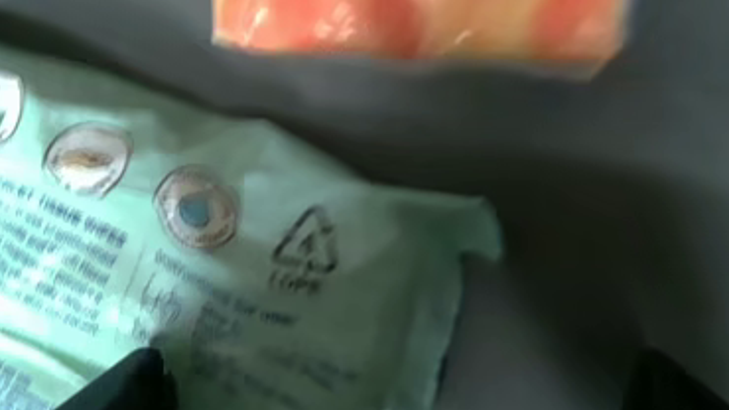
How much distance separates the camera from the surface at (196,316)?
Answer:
9.2 cm
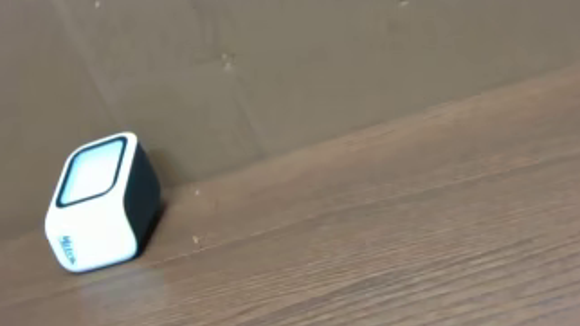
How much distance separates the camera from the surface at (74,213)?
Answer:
56.4 cm
